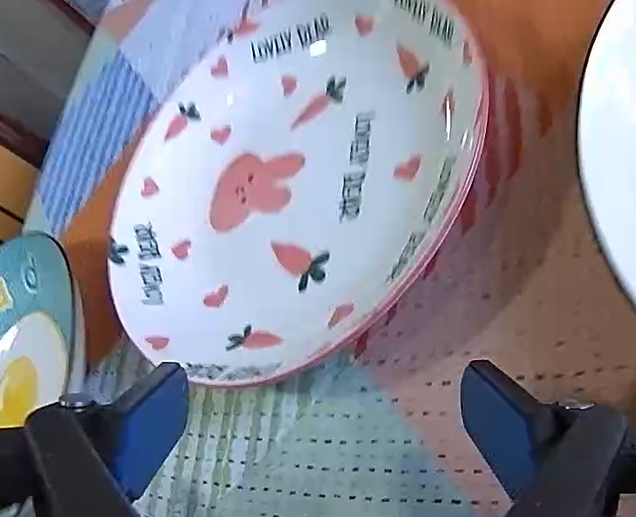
Using depth, how far is the spot at pixel x=635, y=71 from the spot at pixel x=106, y=72 in millimeters? Answer in JSON.
=> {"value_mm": 412}
Using depth, how far is the spot at pixel x=79, y=121 from the spot at pixel x=193, y=88 in millimeters? Answer in JSON.
=> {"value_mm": 185}
Using depth, how far is the spot at pixel x=167, y=31 from the spot at pixel x=197, y=411 in millimeters? Answer in JSON.
=> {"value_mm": 297}
Give the depth of the spot at pixel x=635, y=71 relative to the camera. Answer in millimeters. Answer in JSON.
=> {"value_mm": 192}
Could you estimate how far the spot at pixel x=197, y=411 is from the camera in millimeters? Answer in JSON.
=> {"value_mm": 281}
What depth does the camera see the spot at pixel x=283, y=207 at in millimeters? Answer in JSON.
=> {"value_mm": 290}
